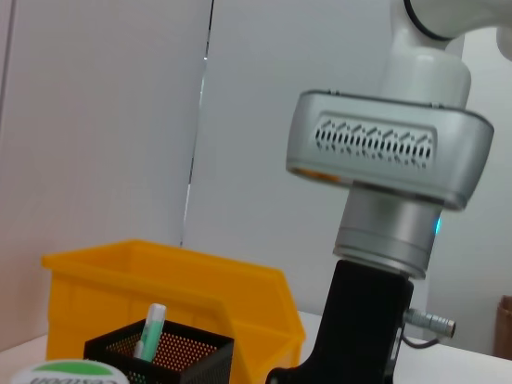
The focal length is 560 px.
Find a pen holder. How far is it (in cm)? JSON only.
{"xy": [184, 355], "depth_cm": 40.6}
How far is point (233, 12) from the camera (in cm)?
91.1
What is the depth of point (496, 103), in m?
2.625
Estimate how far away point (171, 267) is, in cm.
61.4
